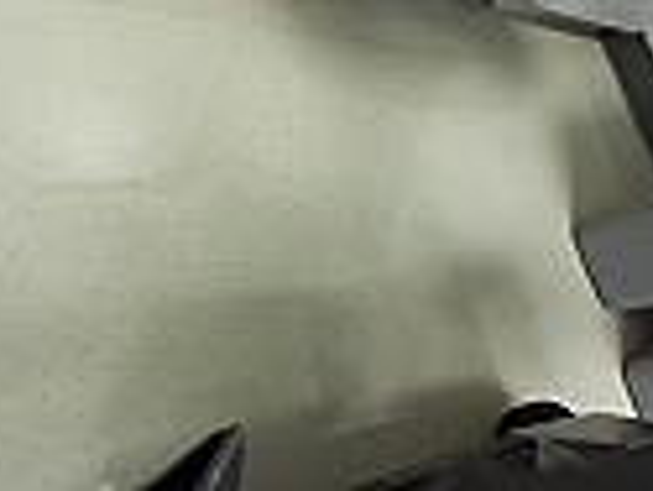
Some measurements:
**As seen in the photo, which lies farther from the camera: pixel (561, 211) or pixel (404, 378)?**
pixel (561, 211)

**Let me check the distance from pixel (561, 211) to pixel (457, 410). Give it in m.**
0.573

**Please tell me the depth of pixel (300, 253) as seen from the camera. Give it in m.**
0.717

**closest to cam between the floor at (201, 211) and pixel (608, 127)?**
floor at (201, 211)

